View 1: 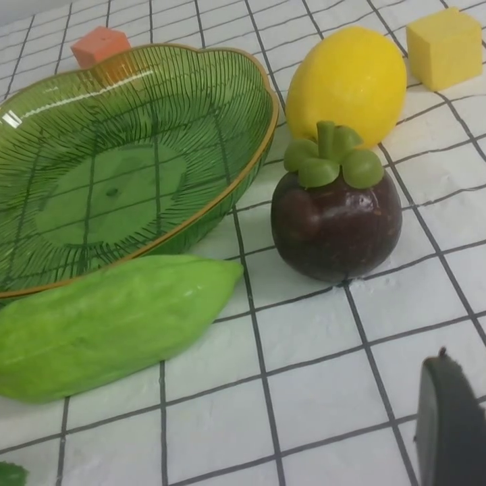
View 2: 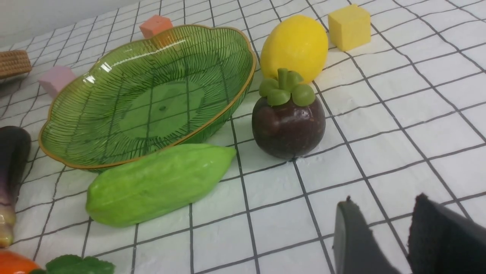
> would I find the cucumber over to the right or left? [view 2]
left
